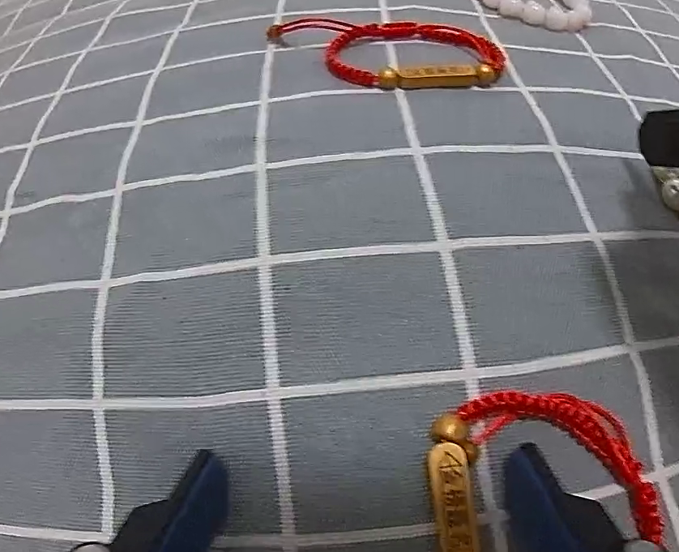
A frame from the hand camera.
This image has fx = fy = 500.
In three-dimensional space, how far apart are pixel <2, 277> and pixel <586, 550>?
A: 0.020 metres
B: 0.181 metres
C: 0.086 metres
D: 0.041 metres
B
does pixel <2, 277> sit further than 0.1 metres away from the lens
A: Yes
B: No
A
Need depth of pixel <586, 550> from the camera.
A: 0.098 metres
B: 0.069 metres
B
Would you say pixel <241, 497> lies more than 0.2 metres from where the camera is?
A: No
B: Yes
A
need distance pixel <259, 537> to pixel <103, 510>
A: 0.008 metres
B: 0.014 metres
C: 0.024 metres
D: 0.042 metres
D
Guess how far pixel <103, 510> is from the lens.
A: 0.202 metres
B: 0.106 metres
B
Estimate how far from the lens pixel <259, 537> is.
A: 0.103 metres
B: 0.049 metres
A
